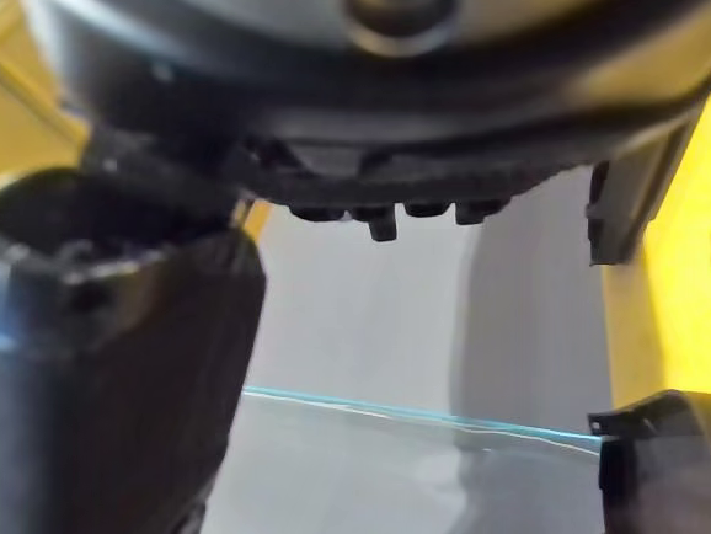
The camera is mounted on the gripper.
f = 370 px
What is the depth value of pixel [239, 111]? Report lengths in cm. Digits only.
4.6

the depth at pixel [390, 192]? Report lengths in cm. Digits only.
6.2

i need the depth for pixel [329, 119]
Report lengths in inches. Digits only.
1.8

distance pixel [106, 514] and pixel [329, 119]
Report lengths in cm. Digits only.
5.5

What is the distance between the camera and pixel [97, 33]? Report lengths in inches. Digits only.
1.6

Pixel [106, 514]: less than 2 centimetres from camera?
No.

